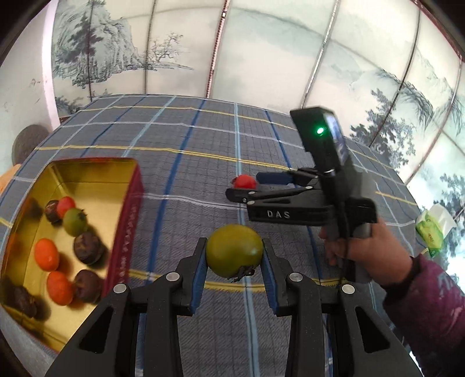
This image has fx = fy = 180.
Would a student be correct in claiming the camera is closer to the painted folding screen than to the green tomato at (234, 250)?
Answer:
No
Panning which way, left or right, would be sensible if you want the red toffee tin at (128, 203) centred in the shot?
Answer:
Left
